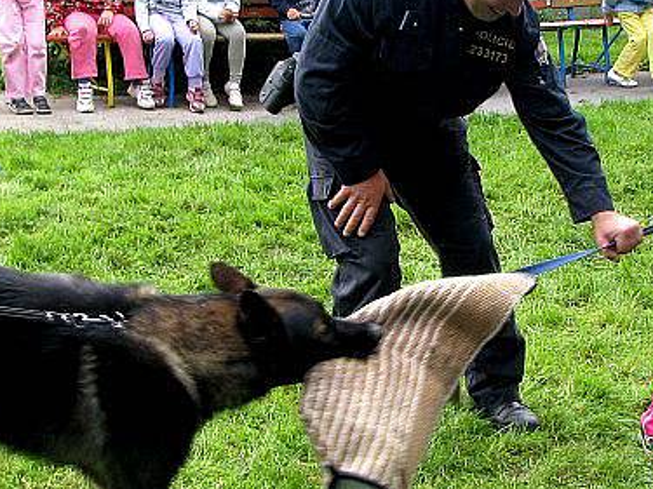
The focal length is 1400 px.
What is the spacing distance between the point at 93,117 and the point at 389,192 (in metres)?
6.08

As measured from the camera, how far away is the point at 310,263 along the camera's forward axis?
740 cm

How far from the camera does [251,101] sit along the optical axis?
38.9 feet

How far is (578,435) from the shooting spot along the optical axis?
17.7ft

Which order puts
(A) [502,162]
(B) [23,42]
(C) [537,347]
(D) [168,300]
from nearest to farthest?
(D) [168,300], (C) [537,347], (A) [502,162], (B) [23,42]

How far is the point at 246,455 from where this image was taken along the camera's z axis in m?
5.19

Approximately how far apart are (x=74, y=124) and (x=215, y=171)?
75.7 inches

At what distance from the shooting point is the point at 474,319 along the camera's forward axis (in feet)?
12.7

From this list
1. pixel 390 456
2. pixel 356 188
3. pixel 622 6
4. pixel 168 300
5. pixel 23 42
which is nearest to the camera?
pixel 390 456

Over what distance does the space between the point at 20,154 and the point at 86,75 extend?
228 cm

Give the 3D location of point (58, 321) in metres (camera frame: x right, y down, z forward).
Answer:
(-0.70, 0.20, 3.71)

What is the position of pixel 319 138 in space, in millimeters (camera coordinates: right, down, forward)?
(-22, -354, 4698)

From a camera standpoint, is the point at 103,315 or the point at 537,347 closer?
the point at 103,315

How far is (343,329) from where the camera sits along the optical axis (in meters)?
3.94

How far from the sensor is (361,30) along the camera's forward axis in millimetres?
4534

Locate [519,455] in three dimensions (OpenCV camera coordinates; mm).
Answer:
(723, 788, 5201)

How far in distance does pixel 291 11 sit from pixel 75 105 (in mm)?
1907

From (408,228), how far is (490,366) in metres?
2.69

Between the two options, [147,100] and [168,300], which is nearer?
[168,300]

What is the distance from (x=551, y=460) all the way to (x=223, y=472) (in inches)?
47.0

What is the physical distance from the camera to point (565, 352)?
20.7 feet

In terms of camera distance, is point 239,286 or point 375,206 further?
point 375,206

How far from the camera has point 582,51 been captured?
607 inches
